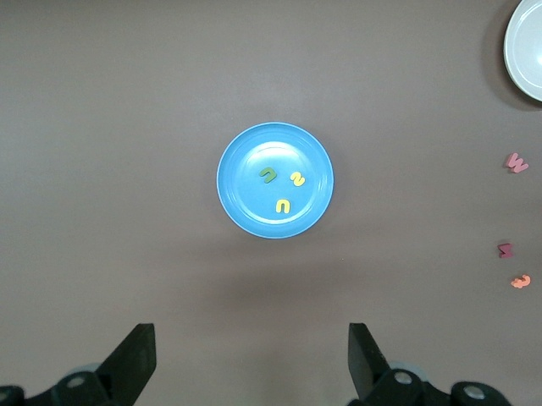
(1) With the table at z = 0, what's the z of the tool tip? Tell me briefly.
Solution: The tips are 426 millimeters up.
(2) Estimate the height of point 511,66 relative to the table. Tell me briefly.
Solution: It's 16 millimeters up.
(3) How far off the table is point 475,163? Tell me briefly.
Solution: Its height is 0 millimeters.
